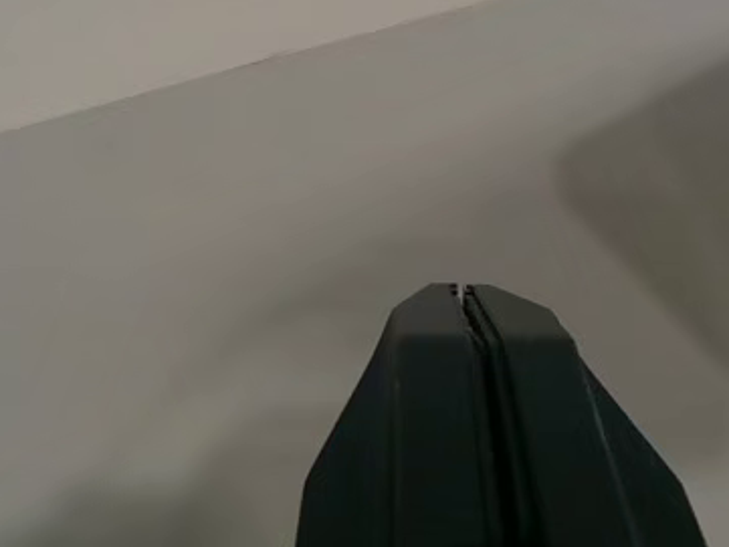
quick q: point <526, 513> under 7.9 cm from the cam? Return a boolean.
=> True
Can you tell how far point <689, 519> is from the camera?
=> 6.2 cm.
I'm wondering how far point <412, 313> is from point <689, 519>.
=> 3.3 cm.
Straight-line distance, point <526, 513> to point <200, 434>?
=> 7.9 cm.
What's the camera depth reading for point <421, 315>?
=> 8.2 cm.
